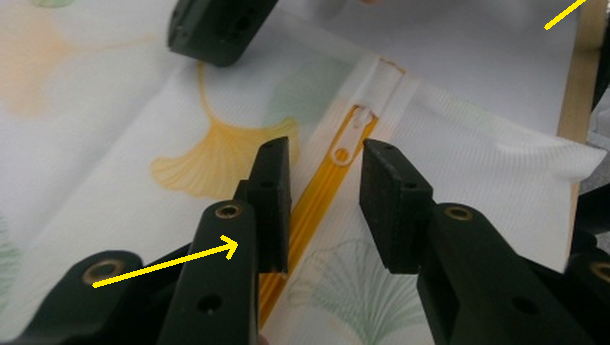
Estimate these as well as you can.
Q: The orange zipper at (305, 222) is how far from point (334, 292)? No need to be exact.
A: 0.03 m.
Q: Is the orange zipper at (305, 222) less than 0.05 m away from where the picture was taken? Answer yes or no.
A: No.
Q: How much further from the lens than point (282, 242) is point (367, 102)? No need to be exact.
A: 0.05 m.
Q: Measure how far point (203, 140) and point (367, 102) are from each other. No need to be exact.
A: 0.07 m.
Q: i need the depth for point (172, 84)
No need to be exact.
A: 0.12 m.
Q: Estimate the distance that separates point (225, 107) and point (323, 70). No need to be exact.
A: 0.05 m.
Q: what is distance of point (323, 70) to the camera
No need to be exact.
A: 0.14 m.
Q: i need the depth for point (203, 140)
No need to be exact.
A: 0.12 m.
